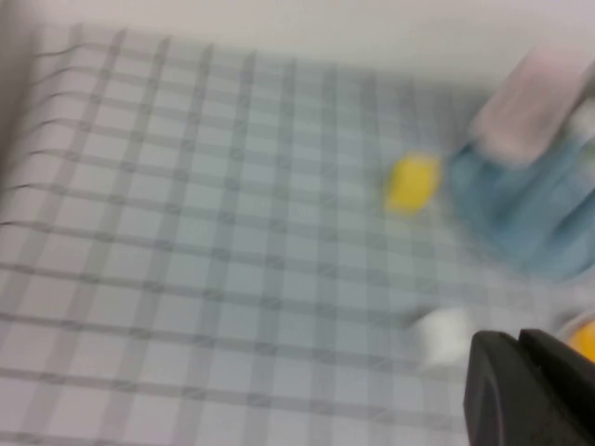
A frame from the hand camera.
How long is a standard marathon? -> A standard marathon is about 42.2 kilometres long.
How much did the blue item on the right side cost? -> The photo can't tell us what the blue item cost.
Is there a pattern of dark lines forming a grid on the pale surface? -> Yes, there is.
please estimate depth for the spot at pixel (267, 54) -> Close to 0.745 meters.
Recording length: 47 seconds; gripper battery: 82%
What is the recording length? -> 47 seconds
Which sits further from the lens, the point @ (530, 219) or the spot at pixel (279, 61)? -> The spot at pixel (279, 61) is deeper.
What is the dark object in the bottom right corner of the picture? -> It looks like the dark finger or jaw of the gripper.
